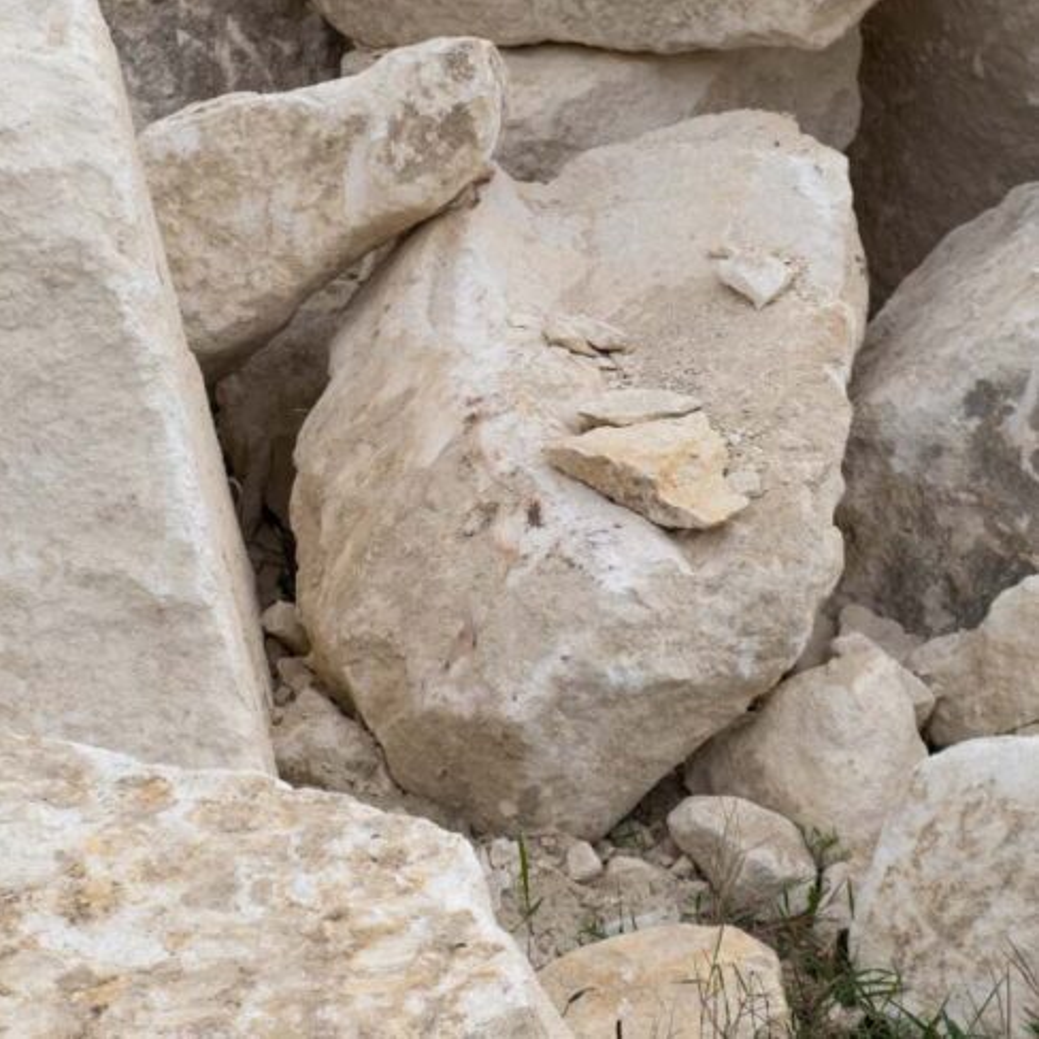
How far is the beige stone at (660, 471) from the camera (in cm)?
306.1
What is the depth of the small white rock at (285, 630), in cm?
341.4
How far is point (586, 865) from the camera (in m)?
3.057
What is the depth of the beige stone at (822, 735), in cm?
312.3
